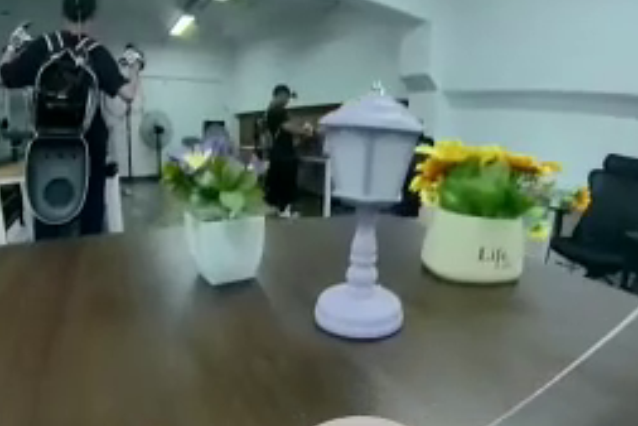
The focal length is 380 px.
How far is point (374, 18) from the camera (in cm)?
366.4
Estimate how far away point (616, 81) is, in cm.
206.5
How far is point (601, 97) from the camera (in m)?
2.223
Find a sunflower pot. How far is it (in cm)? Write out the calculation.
Position in the image: (467, 250)
Opposite edges: (425, 242), (523, 254)
Apparent span = √((523 − 425)² + (254 − 242)²) = 99 px
Physical span ≈ 11.7 cm
Distance = focal length × physical span ÷ apparent span = 380 × 11.7 ÷ 99 = 44.9 cm
